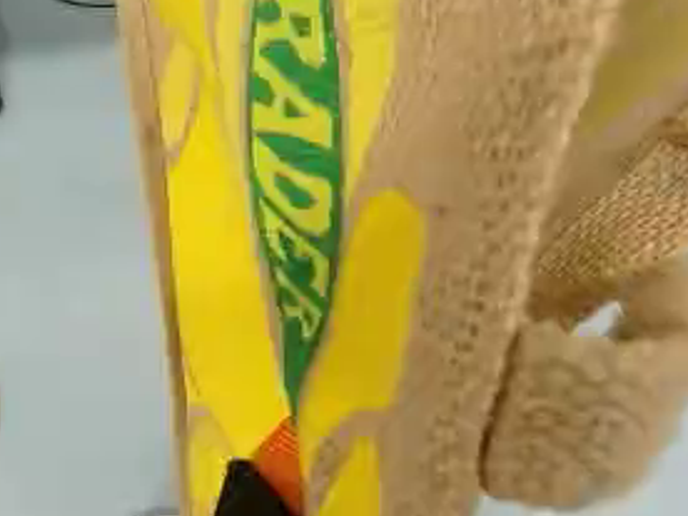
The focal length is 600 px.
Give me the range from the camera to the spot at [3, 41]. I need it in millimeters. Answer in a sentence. Measured from the camera, the spot at [3, 41] is 1186 mm away.
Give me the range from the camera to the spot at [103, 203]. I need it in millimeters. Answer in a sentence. Measured from the camera, the spot at [103, 203] is 1197 mm away.
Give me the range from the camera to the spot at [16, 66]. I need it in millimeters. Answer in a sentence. Measured from the camera, the spot at [16, 66] is 1187 mm away.
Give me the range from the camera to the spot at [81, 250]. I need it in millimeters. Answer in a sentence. Measured from the camera, the spot at [81, 250] is 1185 mm away.
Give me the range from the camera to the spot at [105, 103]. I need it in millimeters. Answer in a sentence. Measured from the camera, the spot at [105, 103] is 1208 mm away.
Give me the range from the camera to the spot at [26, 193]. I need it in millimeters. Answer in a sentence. Measured from the camera, the spot at [26, 193] is 1176 mm away.
